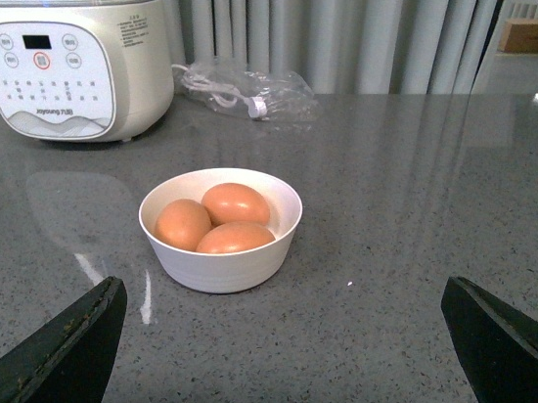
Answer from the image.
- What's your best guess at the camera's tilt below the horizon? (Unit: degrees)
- 31°
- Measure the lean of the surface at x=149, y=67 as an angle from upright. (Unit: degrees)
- 2°
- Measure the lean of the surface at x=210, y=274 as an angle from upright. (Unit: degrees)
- 17°
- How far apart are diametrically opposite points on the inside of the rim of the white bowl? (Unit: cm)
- 11.2cm
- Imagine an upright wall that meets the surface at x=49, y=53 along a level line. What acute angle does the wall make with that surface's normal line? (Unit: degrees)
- 88°
